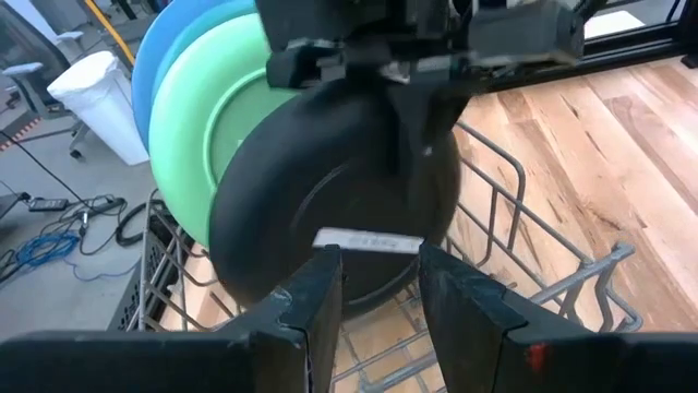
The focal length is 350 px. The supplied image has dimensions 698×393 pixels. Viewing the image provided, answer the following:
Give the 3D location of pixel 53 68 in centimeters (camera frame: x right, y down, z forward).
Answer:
(-208.2, -91.9, 244.0)

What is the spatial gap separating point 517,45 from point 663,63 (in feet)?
1.800

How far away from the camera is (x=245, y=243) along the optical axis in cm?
20.2

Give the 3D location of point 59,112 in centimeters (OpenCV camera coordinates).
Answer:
(-213.7, -63.5, 255.0)

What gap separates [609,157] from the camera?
0.410 metres

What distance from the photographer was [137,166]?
2.375 m

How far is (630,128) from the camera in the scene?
0.434 meters

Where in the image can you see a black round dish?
(328, 176)

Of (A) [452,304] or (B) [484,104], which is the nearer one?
(A) [452,304]

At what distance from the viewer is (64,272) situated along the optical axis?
5.853ft

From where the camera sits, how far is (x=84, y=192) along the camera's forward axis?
2306 mm

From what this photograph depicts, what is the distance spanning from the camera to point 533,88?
0.539 m

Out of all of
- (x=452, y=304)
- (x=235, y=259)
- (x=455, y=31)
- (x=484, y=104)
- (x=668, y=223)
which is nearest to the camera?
(x=452, y=304)

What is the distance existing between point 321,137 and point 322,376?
0.139m

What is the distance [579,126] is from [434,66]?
0.385 metres

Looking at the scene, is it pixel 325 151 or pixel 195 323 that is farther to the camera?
pixel 195 323

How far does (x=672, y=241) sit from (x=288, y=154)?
363mm

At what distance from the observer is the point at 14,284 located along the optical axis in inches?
71.45
